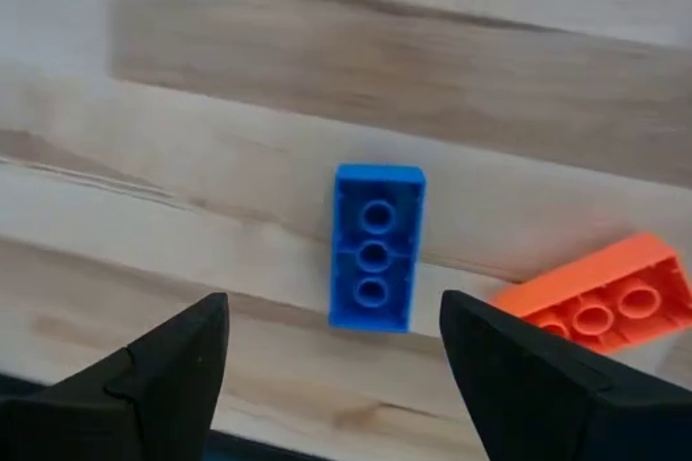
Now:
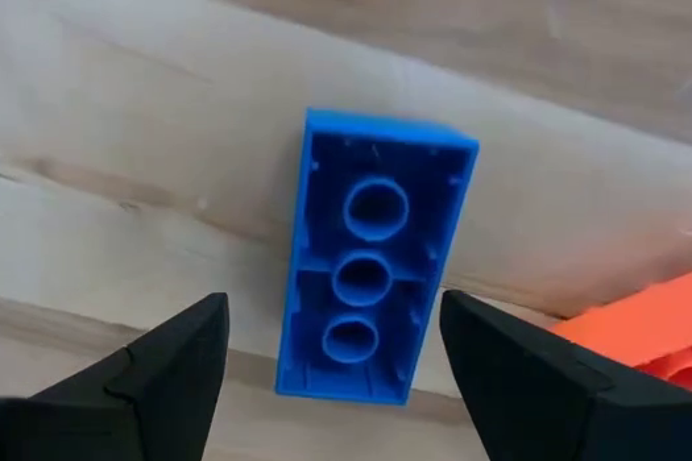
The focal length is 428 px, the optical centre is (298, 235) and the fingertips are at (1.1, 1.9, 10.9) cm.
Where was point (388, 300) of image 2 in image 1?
[390, 269]
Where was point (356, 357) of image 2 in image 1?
[376, 303]
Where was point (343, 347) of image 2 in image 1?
[367, 297]
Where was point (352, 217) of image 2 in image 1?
[365, 222]
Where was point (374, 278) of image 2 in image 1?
[380, 256]
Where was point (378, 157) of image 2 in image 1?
[376, 189]
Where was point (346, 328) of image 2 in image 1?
[367, 286]
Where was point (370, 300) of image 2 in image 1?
[379, 268]
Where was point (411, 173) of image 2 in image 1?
[396, 196]
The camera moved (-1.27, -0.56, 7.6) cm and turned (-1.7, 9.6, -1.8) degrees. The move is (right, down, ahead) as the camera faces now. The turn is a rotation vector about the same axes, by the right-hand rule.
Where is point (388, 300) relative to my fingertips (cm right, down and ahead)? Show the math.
In image 1: (390, 269)
Lens distortion: small
With the camera's turn undone = (390, 269) rotated by (1.7, -9.6, 1.8) degrees = (316, 257)
Disparity in x = 316 − 388 = -72 px
Pixels from centre = 316 − 298 = 18 px
Depth = (focal length × move right − pixels from centre × move ahead) ÷ disparity = (428 × (-1.27) − 18 × 7.6) ÷ (-72) = (-543.56 − 136.8) ÷ (-72) = -680.36 ÷ (-72) = 9.4 cm
Right of the camera = (x − centre x) × depth ÷ focal length = (388 − 298) × 9.4 ÷ 428 = 2.0 cm
Down from the camera = (y − centre y) × depth ÷ focal length = (300 − 235) × 9.4 ÷ 428 = 1.4 cm
From the fingertips = (right, down, depth) − fingertips = (2.0, 1.4, 9.4) − (1.1, 1.9, 10.9) = (0.9, -0.5, -1.5) cm
Between the fingers? yes
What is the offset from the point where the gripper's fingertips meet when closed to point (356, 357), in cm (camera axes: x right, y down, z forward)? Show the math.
In image 1: (376, 303)
Lens distortion: small
With the camera's turn undone = (376, 303) rotated by (1.7, -9.6, 1.8) degrees = (301, 290)
Disparity in y = 290 − 357 = -67 px
Pixels from centre = 290 − 235 = 55 px
Depth = (focal length × move down − pixels from centre × move ahead) ÷ disparity = (428 × (-0.56) − 55 × 7.6) ÷ (-67) = (-239.68 − 418) ÷ (-67) = -657.68 ÷ (-67) = 9.8 cm
Right of the camera = (x − centre x) × depth ÷ focal length = (356 − 298) × 9.8 ÷ 428 = 1.3 cm
Down from the camera = (y − centre y) × depth ÷ focal length = (357 − 235) × 9.8 ÷ 428 = 2.8 cm
From the fingertips = (right, down, depth) − fingertips = (1.3, 2.8, 9.8) − (1.1, 1.9, 10.9) = (0.2, 0.9, -1.1) cm
Between the fingers? yes
